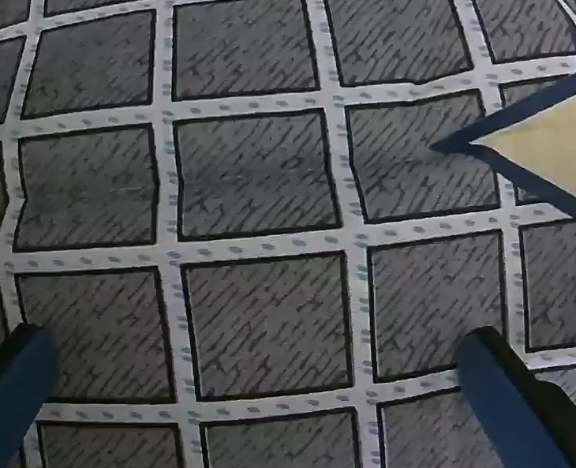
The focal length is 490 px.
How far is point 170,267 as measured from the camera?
0.114 m

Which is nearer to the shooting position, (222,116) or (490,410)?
(490,410)

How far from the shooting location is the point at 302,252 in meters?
0.116

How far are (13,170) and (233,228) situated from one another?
6.3cm

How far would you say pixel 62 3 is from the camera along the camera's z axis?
0.126m

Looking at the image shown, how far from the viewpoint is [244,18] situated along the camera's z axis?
0.126m

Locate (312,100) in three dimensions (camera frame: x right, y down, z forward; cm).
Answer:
(0.6, -3.4, 12.2)

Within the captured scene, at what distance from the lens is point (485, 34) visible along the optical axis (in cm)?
11.7

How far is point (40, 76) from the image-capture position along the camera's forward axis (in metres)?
0.121

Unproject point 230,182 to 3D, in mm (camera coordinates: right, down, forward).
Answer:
(-14, -12, 118)

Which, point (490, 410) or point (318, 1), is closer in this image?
point (490, 410)

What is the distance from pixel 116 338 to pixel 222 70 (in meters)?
0.074

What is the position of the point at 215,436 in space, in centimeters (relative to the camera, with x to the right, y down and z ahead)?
(-1.7, 4.9, 10.9)

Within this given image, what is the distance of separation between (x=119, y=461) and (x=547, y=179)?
130 mm

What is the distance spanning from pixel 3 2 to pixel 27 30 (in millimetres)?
18

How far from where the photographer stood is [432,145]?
4.70 inches

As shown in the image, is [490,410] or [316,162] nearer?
[490,410]

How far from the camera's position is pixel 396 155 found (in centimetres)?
12.0

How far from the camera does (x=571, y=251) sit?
112mm

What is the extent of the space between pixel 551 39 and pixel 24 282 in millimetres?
154

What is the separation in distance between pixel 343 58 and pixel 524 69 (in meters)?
0.050
